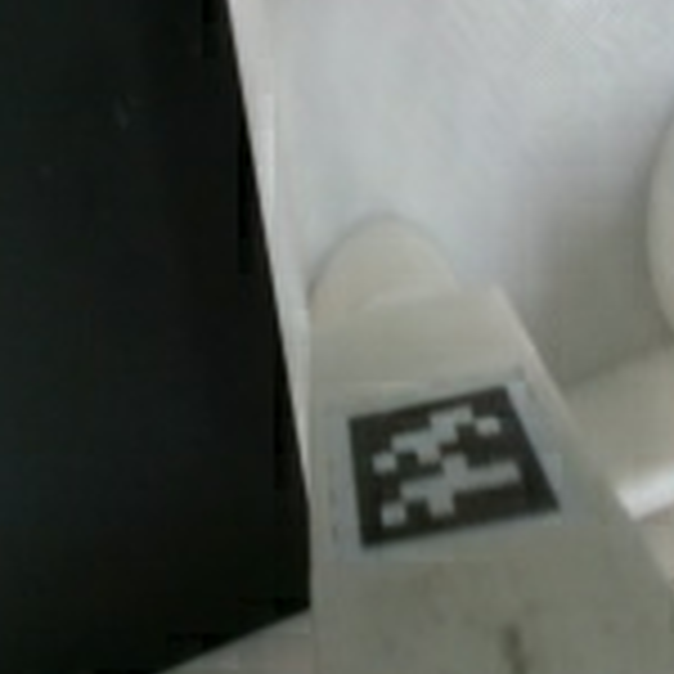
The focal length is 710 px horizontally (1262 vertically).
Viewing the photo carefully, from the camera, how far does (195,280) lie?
137 mm

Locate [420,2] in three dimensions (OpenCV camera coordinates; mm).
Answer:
(15, -34, 130)

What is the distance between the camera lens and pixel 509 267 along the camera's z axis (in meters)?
0.128

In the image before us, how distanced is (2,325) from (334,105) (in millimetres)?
68

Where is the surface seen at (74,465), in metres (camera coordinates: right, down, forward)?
(-0.053, 0.015, 0.142)

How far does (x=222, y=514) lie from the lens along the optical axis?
14.6cm

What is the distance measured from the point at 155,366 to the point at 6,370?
2.9cm

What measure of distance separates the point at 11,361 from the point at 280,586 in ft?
0.196

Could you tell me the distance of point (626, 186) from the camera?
0.131 m

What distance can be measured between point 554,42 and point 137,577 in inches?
4.02

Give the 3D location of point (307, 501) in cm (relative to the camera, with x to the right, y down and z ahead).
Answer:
(-0.6, 1.9, 14.7)

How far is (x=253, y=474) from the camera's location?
0.145 m

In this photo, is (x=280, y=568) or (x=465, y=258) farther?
(x=280, y=568)

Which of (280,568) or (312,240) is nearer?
(312,240)

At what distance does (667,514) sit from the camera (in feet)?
0.405

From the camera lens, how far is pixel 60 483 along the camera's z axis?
0.466 ft

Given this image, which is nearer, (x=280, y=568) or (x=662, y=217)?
(x=662, y=217)

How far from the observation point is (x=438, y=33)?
0.131 meters

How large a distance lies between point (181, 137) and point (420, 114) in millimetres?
44

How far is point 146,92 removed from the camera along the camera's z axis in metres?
0.129

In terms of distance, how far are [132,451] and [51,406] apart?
16 mm
